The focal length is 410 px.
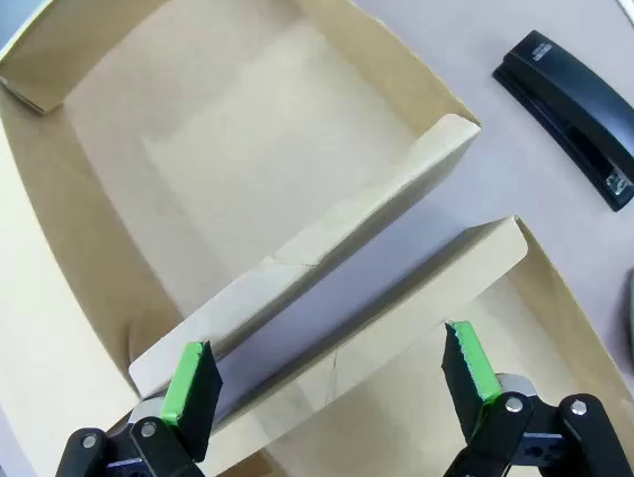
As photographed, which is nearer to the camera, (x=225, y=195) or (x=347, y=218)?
(x=347, y=218)

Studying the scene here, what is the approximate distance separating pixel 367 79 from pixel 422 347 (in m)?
0.165

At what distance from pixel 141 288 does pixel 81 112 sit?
155 mm

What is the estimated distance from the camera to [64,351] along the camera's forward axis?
0.174 meters

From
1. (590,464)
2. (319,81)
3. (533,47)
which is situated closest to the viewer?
(590,464)

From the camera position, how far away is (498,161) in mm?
227

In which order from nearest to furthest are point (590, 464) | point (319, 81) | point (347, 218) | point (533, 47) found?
1. point (590, 464)
2. point (347, 218)
3. point (533, 47)
4. point (319, 81)

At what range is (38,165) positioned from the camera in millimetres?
205

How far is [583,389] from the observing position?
203mm

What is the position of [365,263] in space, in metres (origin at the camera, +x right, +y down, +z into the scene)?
(0.028, 0.014, 0.234)

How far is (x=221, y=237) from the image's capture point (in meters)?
0.248

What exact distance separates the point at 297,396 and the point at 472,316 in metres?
0.120

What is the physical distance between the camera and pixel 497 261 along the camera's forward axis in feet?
0.483

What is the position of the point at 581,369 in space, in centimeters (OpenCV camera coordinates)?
(15.0, 7.5, 19.0)

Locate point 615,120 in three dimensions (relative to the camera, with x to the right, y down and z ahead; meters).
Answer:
(0.162, -0.064, 0.173)

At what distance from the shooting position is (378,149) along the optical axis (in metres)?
0.237

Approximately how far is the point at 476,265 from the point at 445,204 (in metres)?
0.088

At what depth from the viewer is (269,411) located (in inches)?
5.90

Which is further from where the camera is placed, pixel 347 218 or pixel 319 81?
pixel 319 81

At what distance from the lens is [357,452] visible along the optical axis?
223 mm

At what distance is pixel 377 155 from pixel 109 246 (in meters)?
0.172

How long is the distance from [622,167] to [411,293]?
0.485 feet
